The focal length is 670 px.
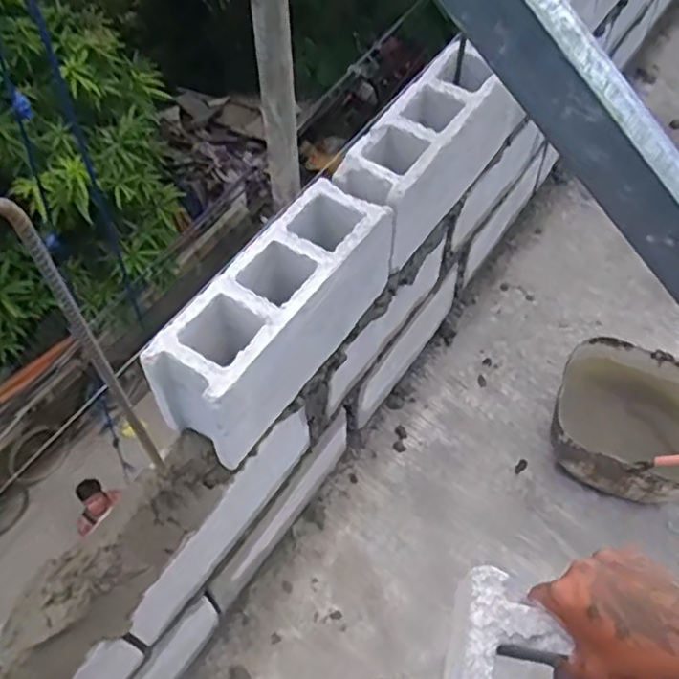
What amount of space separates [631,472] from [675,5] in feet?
5.91

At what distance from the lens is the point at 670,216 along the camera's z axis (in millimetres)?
671

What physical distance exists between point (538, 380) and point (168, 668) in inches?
37.04

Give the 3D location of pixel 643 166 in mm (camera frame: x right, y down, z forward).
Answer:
(297, -169, 654)

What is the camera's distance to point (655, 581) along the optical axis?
0.43 metres

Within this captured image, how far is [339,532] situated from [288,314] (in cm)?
62.5

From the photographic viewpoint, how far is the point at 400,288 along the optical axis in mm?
1129

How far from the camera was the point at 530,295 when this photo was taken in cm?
161.4

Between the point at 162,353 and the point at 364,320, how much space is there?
1.206ft

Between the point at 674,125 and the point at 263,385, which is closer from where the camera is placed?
the point at 263,385

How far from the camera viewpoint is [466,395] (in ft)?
4.82

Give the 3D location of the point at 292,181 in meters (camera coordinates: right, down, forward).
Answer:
(-0.075, -0.252, 1.063)

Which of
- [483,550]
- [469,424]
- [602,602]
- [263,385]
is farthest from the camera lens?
[469,424]

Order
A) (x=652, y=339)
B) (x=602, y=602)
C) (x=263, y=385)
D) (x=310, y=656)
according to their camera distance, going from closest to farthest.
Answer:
(x=602, y=602), (x=263, y=385), (x=310, y=656), (x=652, y=339)

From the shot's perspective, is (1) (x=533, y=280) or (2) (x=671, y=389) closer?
(2) (x=671, y=389)

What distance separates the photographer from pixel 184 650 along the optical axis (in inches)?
45.91

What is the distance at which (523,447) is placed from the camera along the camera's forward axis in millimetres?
1399

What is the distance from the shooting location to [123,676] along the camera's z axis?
0.94 m

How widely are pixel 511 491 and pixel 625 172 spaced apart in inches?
32.89

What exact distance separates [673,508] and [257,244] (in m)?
1.00

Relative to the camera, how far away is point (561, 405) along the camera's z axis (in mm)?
1299

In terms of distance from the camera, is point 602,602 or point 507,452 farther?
point 507,452

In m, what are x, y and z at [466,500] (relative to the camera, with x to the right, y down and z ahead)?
(0.255, 0.324, 1.345)
